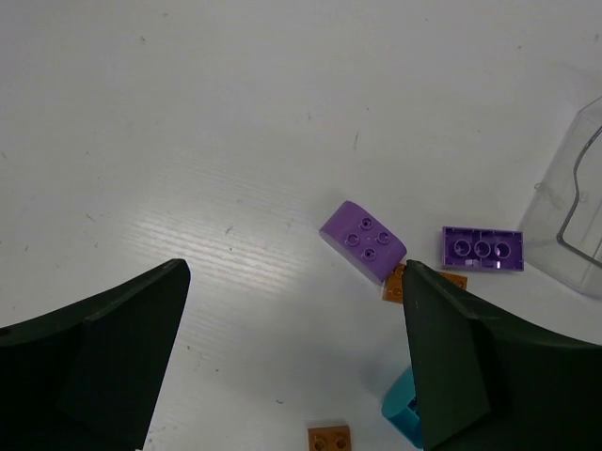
From the camera's view, does the small teal lego at pixel 400,406 add to the count of things on the gripper's left side?
[a] yes [b] no

b

From the wrist camera's view, which side of the purple lego at pixel 358,237 faces away from the gripper: right or left?
[a] left [b] right

b

